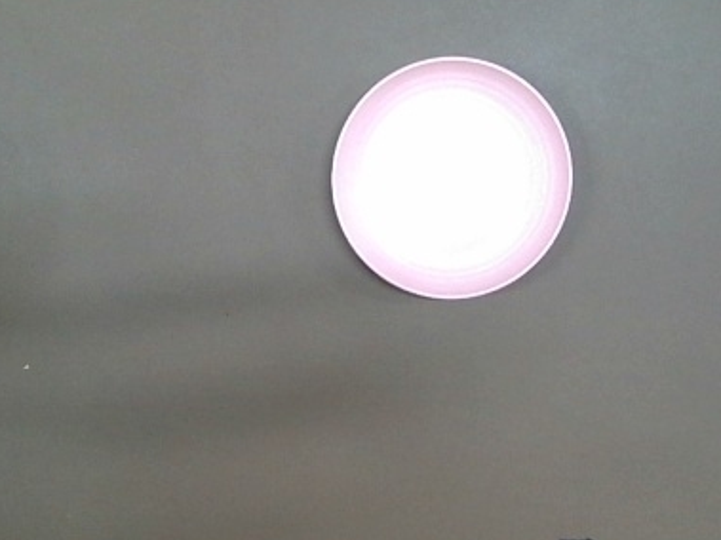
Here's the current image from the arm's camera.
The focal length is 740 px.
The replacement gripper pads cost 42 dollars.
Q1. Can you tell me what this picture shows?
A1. A pink plate with a bright, washed-out center sits on a plain grey surface.

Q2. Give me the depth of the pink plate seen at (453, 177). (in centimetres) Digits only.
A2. 61.8

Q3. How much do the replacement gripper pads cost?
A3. They cost 42 dollars.

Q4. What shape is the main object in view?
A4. It is round.

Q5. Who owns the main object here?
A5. I can't tell from the photo.

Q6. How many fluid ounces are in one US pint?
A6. There are 16 US fluid ounces in one US pint.

